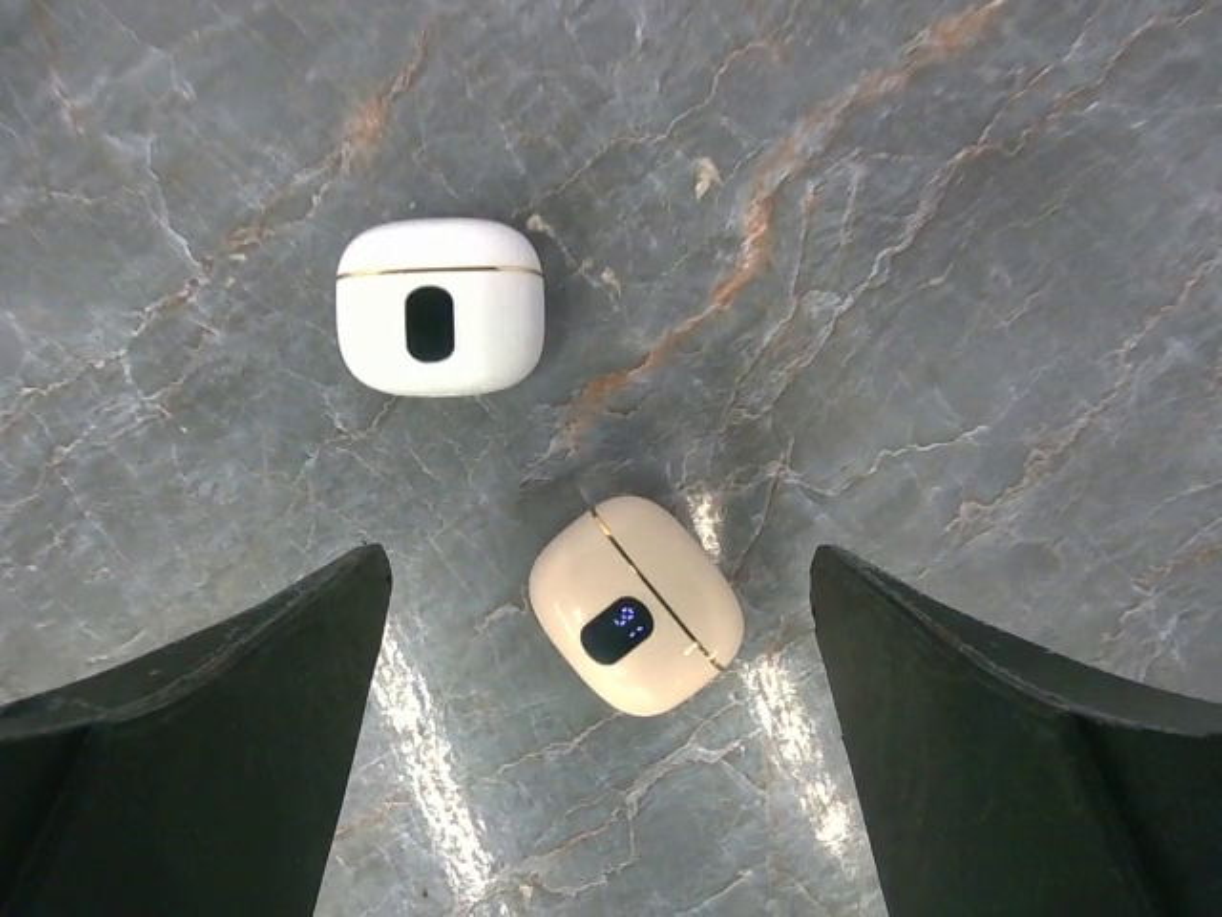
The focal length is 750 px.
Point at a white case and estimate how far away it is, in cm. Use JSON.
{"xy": [442, 308], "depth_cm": 18.4}
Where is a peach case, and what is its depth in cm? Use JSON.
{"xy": [634, 604], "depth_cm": 18.3}
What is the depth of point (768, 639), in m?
0.207
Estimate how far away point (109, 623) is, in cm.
21.2
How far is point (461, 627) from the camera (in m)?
0.209
